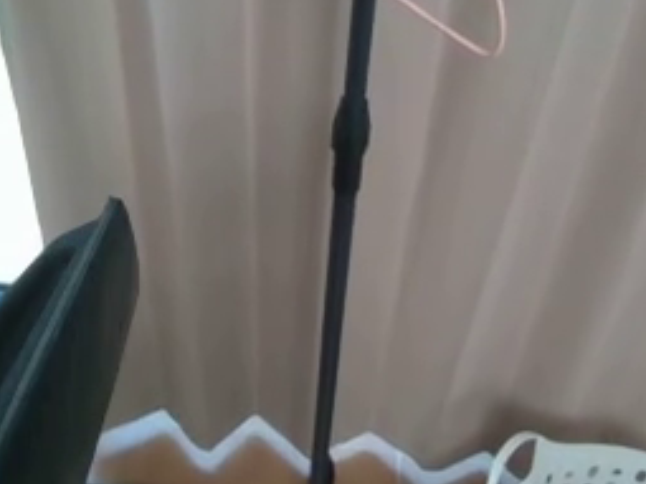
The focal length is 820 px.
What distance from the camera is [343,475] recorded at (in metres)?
1.446

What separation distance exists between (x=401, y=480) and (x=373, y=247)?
1.724 feet

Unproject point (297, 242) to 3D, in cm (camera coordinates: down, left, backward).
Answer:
(0.0, 3.3, -116.4)

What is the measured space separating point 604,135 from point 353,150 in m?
0.369

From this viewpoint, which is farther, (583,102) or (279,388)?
(279,388)

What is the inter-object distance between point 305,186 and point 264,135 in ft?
0.303

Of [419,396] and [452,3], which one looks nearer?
[452,3]

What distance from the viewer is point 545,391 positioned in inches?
50.86

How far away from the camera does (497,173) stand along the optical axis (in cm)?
102.5

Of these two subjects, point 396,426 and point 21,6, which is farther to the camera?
point 396,426

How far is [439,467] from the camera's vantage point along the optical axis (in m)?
1.464

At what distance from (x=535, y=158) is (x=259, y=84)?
13.58 inches

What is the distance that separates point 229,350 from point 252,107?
0.468 metres

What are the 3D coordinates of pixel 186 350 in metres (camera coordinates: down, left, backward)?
(0.171, 0.211, -1.293)

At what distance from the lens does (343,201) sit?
80.5 centimetres

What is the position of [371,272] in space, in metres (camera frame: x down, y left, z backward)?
(0.044, -0.071, -1.175)

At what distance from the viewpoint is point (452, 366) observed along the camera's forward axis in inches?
50.32

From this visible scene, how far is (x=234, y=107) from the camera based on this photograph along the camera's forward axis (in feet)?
3.293

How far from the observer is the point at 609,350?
1.207 m

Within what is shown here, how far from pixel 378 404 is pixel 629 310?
1.582ft

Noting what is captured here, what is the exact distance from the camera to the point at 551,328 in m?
1.198
